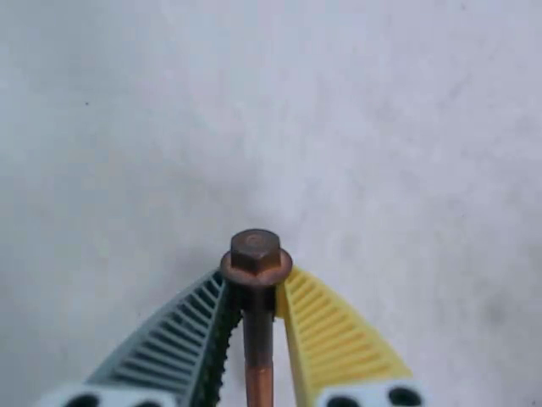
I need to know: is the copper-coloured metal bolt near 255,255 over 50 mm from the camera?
yep
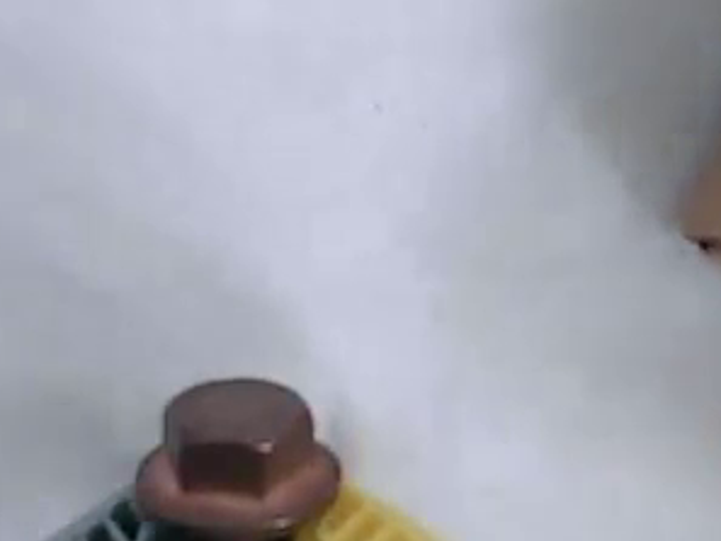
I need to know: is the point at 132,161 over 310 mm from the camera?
nope
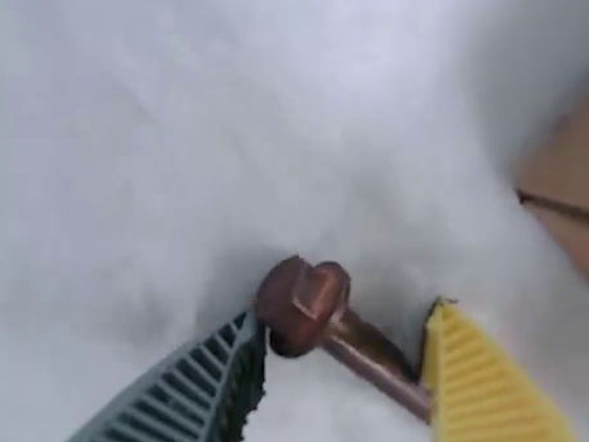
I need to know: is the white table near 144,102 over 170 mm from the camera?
nope
